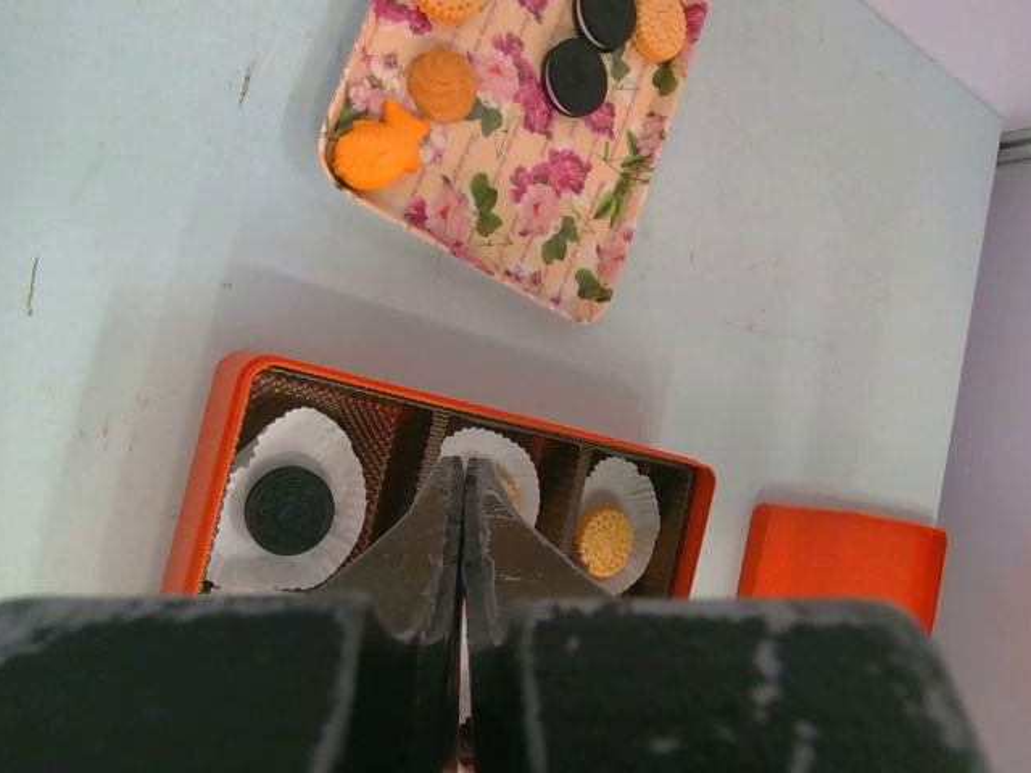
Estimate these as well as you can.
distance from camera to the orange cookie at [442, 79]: 38.4 cm.
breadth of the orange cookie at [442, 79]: 4.0 cm.
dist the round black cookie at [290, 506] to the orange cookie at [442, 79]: 24.7 cm.
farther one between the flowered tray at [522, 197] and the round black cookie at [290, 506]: The flowered tray.
